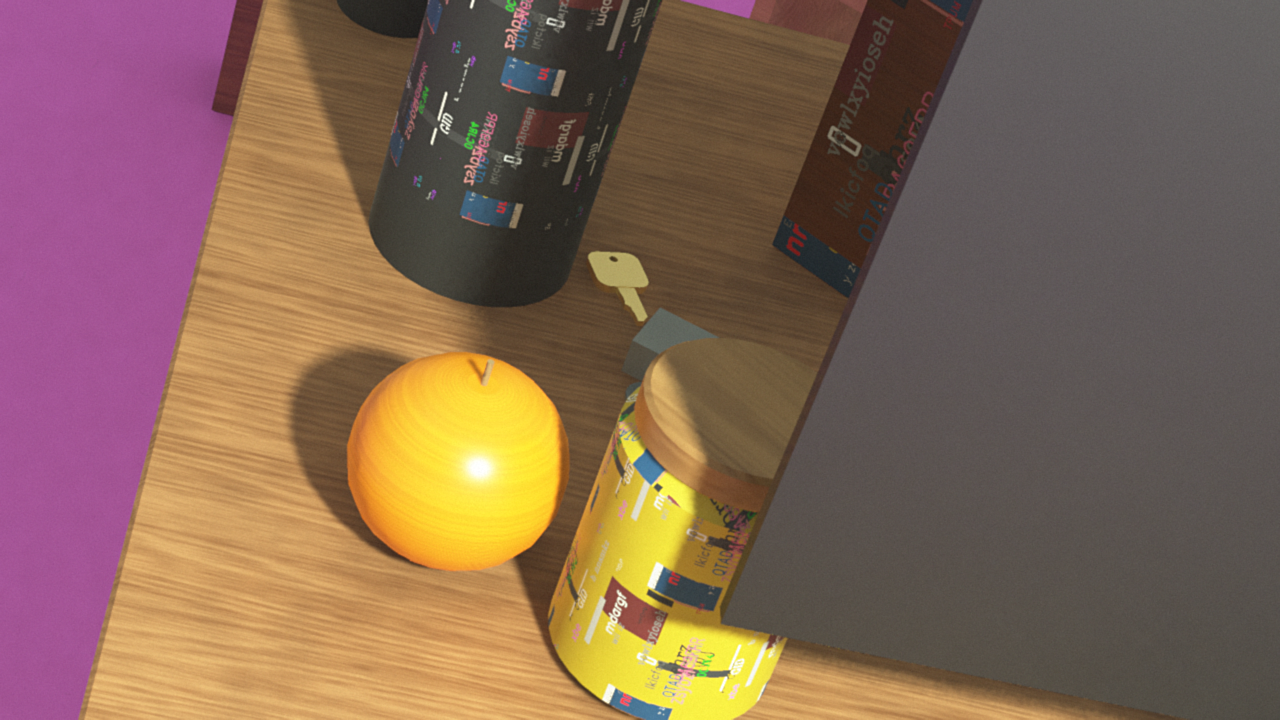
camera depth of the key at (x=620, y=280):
115.1 cm
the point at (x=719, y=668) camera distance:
93.3 cm
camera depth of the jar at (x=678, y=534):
89.9 cm
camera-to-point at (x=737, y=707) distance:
95.5 cm
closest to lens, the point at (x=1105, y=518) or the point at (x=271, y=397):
the point at (x=1105, y=518)
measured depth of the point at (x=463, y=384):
95.2 cm
